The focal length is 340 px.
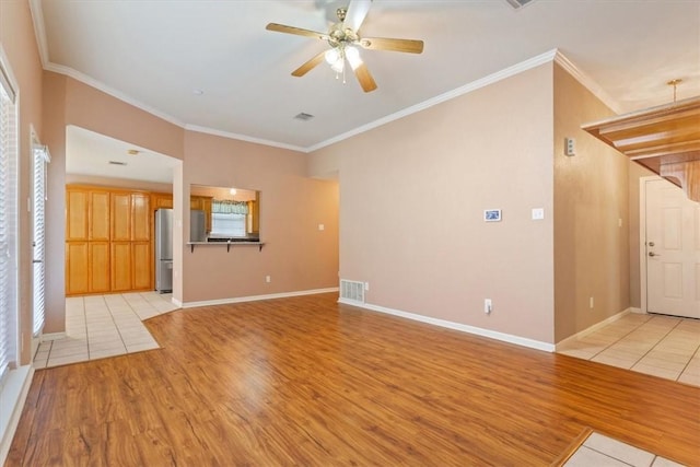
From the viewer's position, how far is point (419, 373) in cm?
275

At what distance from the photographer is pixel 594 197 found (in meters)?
3.94

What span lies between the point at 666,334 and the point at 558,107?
289cm

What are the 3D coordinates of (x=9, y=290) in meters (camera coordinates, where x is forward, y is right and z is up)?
(2.24, -2.26, -0.38)

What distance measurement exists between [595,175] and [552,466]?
3526 millimetres

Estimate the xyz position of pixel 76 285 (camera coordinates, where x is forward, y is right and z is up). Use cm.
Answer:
(657, -532, -102)

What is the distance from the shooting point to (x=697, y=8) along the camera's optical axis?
258 centimetres

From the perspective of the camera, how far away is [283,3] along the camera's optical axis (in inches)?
100

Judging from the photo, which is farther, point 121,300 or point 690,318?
point 121,300

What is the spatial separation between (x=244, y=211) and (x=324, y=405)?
4805 millimetres

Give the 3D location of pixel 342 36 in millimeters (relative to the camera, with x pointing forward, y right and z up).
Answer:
(2600, -55, 1513)

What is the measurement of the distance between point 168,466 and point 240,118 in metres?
4.49

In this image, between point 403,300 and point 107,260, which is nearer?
point 403,300

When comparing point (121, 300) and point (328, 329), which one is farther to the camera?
point (121, 300)

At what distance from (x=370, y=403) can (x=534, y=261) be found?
2.18 meters

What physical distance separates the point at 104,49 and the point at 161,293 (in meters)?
4.90

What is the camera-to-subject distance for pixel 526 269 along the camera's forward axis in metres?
3.41

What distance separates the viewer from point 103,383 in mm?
2568

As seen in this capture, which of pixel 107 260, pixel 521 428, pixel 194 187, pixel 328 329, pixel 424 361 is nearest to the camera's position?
pixel 521 428

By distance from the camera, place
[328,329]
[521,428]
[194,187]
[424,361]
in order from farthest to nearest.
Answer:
1. [194,187]
2. [328,329]
3. [424,361]
4. [521,428]

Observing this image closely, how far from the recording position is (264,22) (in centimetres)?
277

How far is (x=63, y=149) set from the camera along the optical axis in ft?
11.9

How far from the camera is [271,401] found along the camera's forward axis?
228 cm
